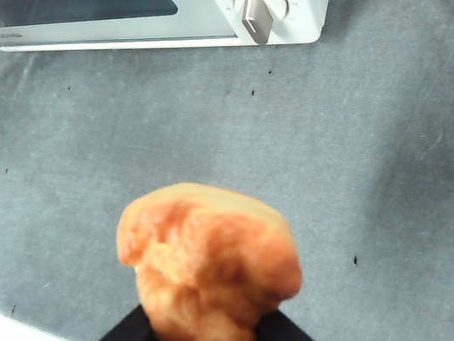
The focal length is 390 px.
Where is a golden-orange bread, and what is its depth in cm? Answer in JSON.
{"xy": [208, 260], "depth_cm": 8.6}
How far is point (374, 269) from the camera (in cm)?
28.2
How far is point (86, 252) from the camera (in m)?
0.393
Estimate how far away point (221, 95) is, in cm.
35.5
